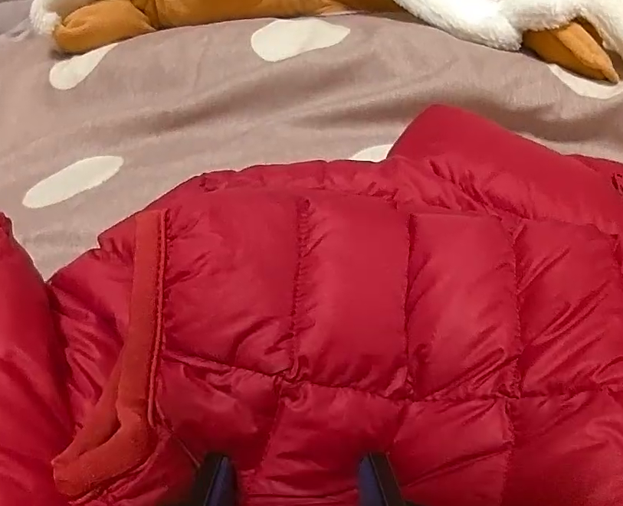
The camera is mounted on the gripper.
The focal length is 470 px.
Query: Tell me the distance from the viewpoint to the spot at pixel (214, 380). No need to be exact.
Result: About 4 inches
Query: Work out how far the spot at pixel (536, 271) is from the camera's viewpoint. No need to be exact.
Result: About 5 inches
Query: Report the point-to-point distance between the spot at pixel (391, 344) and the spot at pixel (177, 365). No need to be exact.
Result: About 2 inches
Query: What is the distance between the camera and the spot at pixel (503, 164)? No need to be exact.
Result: About 7 inches
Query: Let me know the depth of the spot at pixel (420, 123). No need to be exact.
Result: About 8 inches
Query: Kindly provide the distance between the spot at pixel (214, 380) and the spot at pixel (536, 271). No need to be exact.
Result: About 3 inches
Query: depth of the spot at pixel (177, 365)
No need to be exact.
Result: About 4 inches
